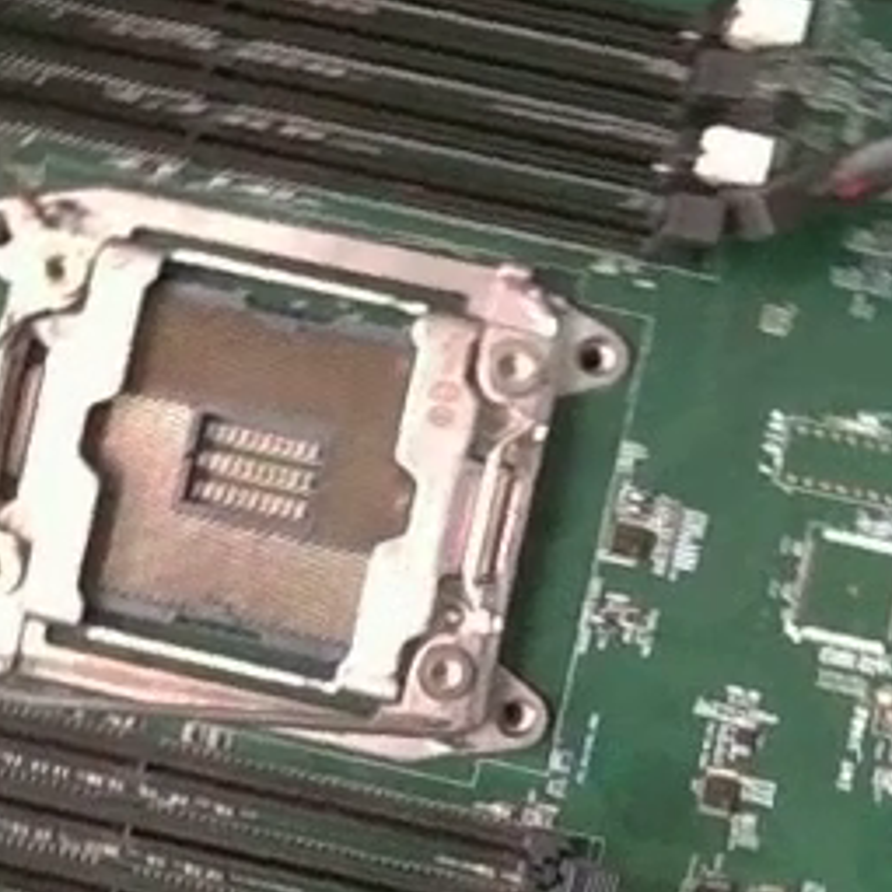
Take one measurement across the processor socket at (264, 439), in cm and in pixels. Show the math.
True size ≈ 7.5 cm
Opposite edges: (211, 714), (306, 230)
Size in pixels = √((306 - 211)² + (714 - 230)²) = 493 px
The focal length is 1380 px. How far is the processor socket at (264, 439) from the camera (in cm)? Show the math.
Depth = focal length × true size / size in pixels = 1380 × 7.5 / 493 = 21.0 cm
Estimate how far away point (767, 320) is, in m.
0.209
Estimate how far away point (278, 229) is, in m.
0.211
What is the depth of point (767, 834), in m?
0.210
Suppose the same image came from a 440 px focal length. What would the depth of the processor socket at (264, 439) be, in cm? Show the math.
Depth = focal length × true size / size in pixels = 440 × 7.5 / 493 = 6.7 cm
